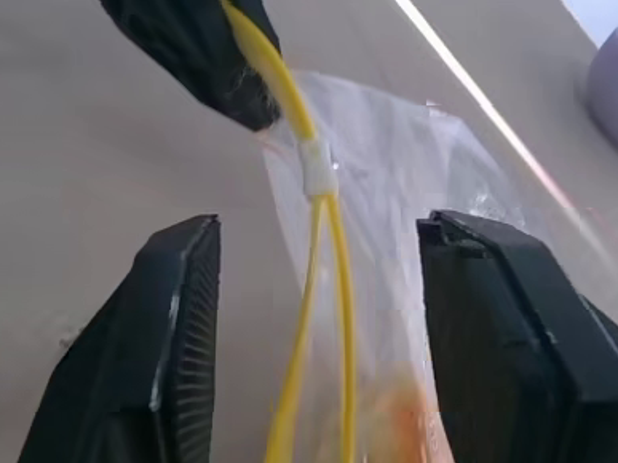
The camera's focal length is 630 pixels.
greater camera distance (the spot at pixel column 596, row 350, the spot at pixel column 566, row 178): The spot at pixel column 566, row 178
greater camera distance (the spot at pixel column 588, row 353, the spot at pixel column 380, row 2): The spot at pixel column 380, row 2
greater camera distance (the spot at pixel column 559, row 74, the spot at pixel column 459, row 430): The spot at pixel column 559, row 74
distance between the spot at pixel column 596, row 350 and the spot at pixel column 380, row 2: 40 cm
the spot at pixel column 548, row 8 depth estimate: 66 cm
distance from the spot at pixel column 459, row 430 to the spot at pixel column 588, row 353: 2 cm
